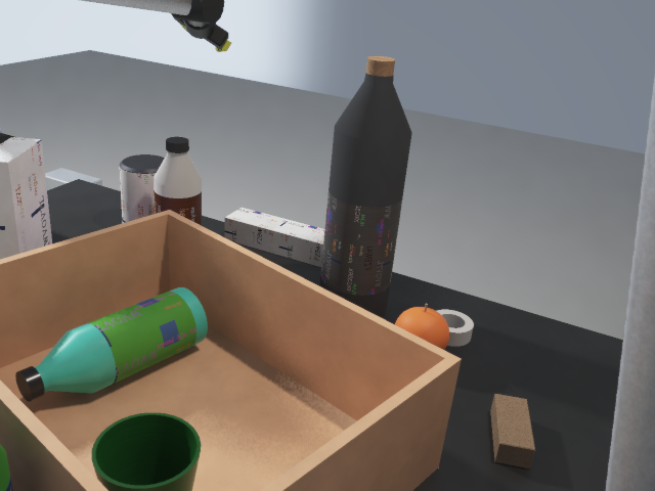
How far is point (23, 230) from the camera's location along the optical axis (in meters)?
0.81

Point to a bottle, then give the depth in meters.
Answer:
(118, 346), 0.644 meters

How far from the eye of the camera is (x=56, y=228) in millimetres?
992

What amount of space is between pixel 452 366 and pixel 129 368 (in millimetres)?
316

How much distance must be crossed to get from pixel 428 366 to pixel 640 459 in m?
0.35

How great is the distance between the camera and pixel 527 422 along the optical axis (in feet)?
2.14

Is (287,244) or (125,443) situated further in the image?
(287,244)

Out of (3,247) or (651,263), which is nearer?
(651,263)

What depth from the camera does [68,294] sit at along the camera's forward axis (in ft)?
2.34

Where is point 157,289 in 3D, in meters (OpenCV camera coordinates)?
(-0.208, 0.054, 0.809)

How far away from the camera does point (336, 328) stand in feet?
2.11

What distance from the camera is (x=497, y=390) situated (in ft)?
2.40

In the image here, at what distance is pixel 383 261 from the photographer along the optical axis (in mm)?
801

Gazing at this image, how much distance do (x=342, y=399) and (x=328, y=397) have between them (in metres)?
0.02

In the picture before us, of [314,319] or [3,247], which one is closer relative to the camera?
[314,319]

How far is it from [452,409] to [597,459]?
0.14 metres

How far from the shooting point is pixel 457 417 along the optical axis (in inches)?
26.96

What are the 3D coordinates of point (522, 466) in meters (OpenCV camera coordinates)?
(0.179, 0.204, 0.628)

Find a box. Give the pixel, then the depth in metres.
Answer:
(275, 235), 0.965 metres
